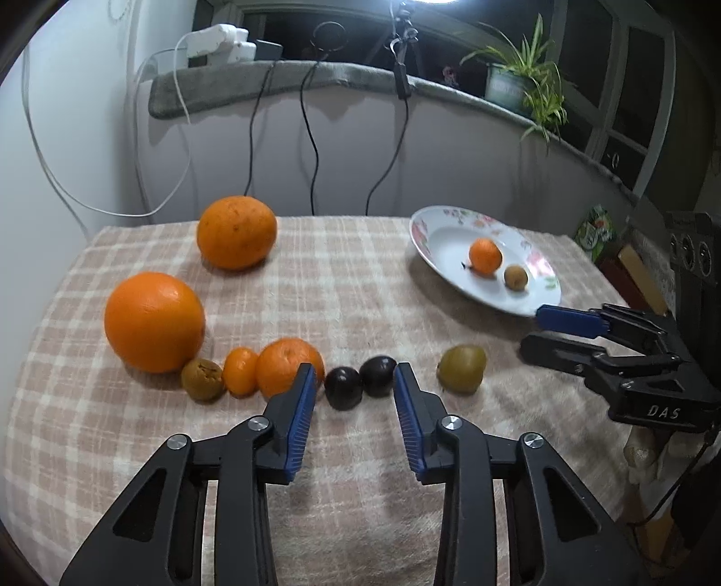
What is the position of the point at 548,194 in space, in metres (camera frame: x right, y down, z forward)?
(0.517, -0.282, 0.567)

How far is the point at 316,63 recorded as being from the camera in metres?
0.30

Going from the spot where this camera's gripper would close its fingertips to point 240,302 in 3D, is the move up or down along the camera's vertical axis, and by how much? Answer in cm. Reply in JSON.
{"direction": "up", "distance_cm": 3.3}

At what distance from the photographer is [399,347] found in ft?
0.64

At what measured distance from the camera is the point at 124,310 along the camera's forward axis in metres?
0.11

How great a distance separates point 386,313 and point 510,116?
20.24 inches

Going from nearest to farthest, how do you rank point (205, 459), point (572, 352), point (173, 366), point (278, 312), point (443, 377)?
point (205, 459) → point (572, 352) → point (173, 366) → point (443, 377) → point (278, 312)

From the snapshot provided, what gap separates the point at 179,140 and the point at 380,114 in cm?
34.0

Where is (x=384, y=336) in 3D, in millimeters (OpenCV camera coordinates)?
(21, 27, 201)

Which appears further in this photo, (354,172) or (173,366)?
(354,172)

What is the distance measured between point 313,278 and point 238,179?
12.27 inches

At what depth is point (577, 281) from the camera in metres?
0.32

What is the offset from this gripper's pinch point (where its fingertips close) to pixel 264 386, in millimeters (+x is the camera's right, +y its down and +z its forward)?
(-49, 12, 9)

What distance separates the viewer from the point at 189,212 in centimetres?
43.0

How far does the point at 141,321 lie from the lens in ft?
0.39

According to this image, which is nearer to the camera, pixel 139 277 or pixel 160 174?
pixel 139 277

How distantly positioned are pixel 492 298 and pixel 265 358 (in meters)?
0.21

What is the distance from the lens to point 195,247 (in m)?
0.24

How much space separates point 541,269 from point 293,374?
0.932 ft

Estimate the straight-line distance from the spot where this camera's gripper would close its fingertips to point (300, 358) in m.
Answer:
0.03

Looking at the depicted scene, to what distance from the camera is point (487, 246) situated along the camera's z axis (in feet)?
0.82

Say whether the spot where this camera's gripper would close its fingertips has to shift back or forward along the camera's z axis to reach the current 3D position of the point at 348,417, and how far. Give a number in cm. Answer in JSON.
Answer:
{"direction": "forward", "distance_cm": 2.1}

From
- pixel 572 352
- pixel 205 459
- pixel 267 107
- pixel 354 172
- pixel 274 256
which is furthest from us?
pixel 354 172

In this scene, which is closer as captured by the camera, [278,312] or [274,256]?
[278,312]

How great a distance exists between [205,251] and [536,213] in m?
0.76

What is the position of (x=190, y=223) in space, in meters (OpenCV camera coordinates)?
(-0.191, -0.089, 0.272)

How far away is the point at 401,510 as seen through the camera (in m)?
0.11
